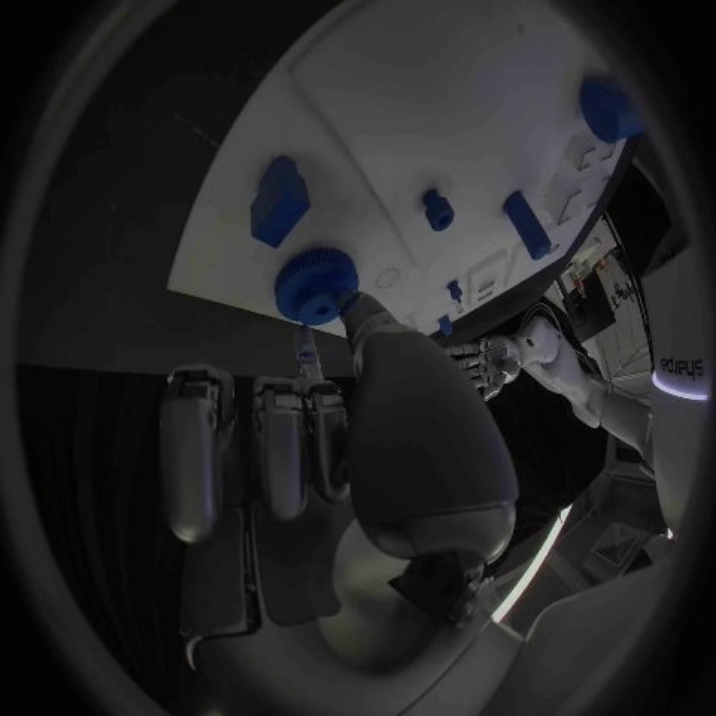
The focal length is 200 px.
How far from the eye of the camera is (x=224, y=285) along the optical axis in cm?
11.1

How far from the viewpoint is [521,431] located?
2.788 ft

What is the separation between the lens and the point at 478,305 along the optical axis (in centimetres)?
29.9

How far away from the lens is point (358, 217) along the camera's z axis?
0.106 metres

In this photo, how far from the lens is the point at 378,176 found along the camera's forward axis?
73 millimetres

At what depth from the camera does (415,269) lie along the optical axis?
17.2 centimetres

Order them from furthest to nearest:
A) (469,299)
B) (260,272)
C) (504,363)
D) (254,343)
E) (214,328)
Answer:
1. (504,363)
2. (469,299)
3. (254,343)
4. (214,328)
5. (260,272)

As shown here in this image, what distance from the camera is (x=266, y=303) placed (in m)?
0.144

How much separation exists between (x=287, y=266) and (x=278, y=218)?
56 mm

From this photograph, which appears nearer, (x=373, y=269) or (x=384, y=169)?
(x=384, y=169)

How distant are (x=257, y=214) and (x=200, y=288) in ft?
0.237

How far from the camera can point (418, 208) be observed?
0.305 feet

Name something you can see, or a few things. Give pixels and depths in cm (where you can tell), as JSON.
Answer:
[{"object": "gear", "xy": [315, 282], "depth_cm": 12.2}, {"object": "board", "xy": [449, 106]}]

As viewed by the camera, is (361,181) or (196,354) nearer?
(361,181)

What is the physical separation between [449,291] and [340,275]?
0.171m

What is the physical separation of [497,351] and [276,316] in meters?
0.398

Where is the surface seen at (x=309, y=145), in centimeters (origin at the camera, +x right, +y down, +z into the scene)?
(-1.9, -7.2, 6.4)

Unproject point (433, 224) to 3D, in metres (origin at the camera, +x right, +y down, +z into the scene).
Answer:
(0.039, -0.053, 0.086)
